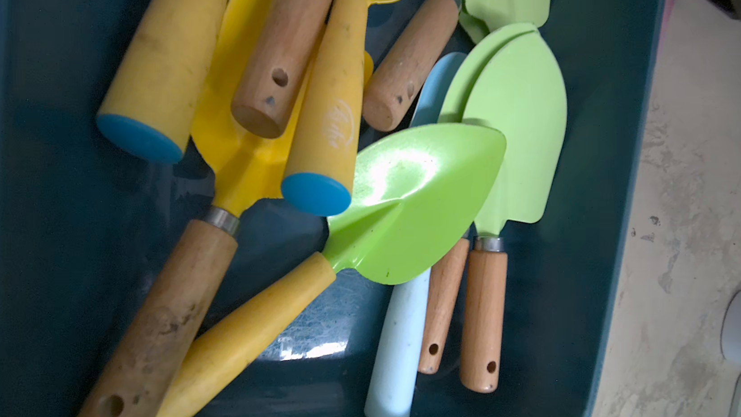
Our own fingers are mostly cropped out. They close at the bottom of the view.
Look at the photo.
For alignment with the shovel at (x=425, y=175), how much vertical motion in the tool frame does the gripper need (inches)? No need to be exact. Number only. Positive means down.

-2

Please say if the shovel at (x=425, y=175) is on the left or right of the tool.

right

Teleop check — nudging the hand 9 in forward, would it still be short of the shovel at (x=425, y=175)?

No.

